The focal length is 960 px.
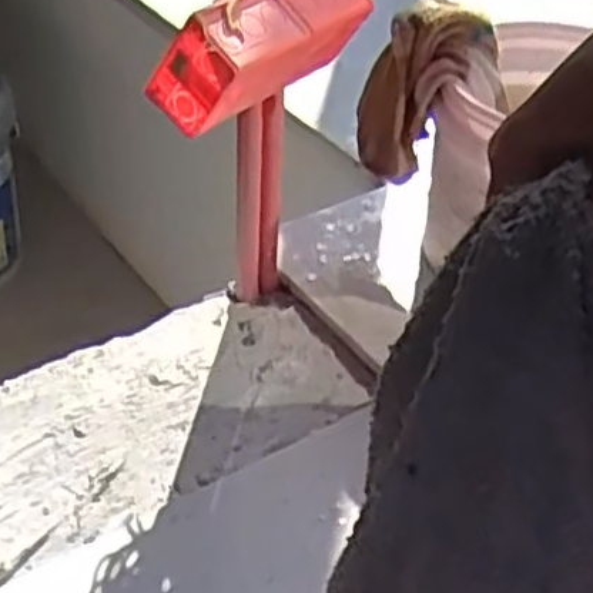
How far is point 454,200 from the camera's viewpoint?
84.8cm

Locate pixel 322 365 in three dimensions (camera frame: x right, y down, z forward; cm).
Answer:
(2.2, 5.8, 81.5)

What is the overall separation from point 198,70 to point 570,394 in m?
0.440

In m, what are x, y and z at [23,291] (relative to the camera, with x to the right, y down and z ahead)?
(-0.513, -0.009, 1.796)

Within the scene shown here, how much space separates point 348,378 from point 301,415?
0.194 feet

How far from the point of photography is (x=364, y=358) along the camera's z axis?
2.727 feet

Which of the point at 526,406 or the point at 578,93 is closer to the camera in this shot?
the point at 526,406

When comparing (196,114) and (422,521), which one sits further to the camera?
(196,114)

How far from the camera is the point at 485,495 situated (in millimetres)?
262

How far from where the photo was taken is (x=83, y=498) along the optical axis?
2.293 ft

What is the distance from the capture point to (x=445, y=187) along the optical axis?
2.809 feet

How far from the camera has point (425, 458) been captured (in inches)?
10.93

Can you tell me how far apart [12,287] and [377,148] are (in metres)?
1.095

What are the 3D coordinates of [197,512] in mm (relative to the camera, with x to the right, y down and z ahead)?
(-69, 149, 673)

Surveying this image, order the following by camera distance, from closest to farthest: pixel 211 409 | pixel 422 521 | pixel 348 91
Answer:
1. pixel 422 521
2. pixel 211 409
3. pixel 348 91

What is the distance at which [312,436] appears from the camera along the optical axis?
740mm

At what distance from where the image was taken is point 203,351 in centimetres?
82.4

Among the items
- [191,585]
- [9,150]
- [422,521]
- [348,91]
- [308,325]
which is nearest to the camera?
[422,521]

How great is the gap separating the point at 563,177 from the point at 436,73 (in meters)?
0.540

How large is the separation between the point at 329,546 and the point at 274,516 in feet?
0.141

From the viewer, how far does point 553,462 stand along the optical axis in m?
0.253

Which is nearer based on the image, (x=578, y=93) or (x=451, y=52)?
(x=578, y=93)

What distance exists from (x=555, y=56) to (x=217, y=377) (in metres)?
0.441
